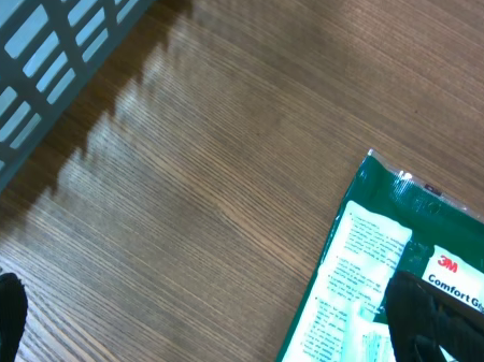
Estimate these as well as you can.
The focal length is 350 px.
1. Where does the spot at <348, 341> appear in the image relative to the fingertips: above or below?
below
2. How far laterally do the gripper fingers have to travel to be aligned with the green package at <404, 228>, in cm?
right: 15cm
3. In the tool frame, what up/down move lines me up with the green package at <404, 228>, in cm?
down: 8cm
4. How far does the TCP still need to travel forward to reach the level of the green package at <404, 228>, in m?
0.15m
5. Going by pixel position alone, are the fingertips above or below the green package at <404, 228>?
below
